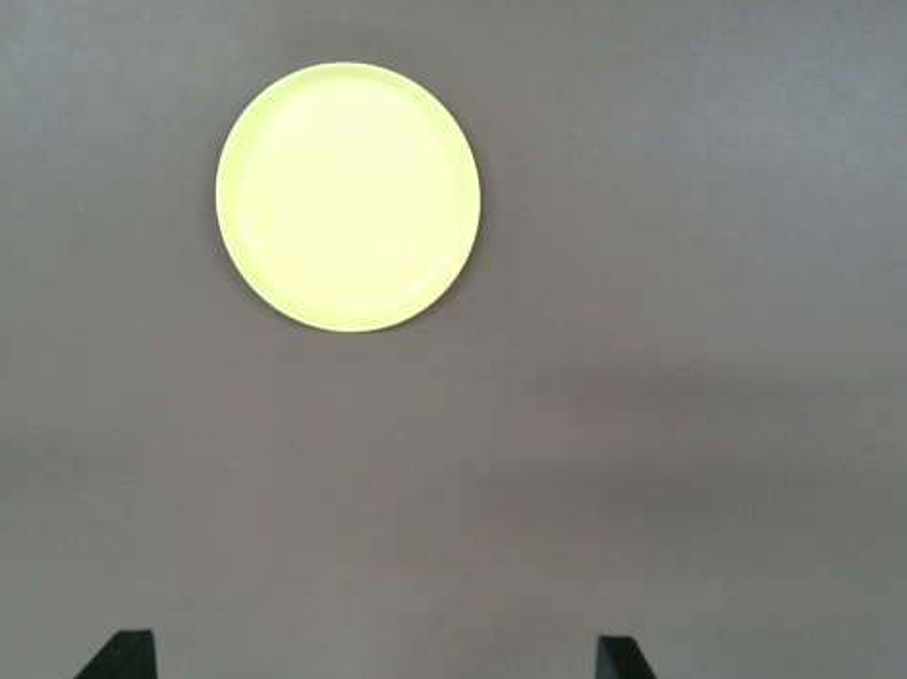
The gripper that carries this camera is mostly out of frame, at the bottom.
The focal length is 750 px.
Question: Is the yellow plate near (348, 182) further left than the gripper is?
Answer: yes

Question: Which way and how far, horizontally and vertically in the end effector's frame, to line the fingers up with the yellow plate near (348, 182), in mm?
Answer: left 46 mm and up 159 mm

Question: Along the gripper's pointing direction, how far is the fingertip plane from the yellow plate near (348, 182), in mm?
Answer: approx. 392 mm

